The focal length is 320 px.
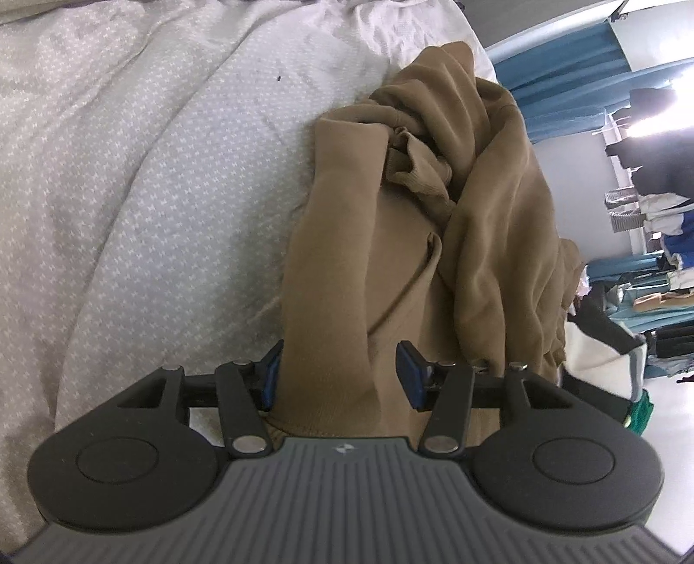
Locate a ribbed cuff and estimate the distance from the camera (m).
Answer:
(412, 169), 0.277 m

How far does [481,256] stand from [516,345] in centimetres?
9.7

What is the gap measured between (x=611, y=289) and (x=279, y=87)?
2607mm

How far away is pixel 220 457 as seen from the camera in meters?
0.056

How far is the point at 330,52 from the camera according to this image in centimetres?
28.7

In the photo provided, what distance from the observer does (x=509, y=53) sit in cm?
143.8

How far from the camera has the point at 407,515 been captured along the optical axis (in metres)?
0.042

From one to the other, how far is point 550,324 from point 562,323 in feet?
0.724

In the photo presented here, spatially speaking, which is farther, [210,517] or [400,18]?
[400,18]

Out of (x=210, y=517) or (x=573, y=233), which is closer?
(x=210, y=517)

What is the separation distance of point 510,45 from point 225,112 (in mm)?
1703

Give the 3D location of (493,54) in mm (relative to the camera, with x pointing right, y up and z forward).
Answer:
(734, 1109, 1241)

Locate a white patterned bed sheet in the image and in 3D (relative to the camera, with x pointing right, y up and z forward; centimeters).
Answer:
(152, 174), at (-10.2, 5.3, 14.4)

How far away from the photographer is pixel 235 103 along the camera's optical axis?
0.188 m

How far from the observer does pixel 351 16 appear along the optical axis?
0.345m

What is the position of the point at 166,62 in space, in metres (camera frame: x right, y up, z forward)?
(-0.114, 0.135, 0.151)

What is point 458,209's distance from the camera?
28.3 cm

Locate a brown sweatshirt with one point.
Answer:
[477, 217]

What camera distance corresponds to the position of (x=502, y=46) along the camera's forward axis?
1.123 meters

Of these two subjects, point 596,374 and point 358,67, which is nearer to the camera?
point 358,67
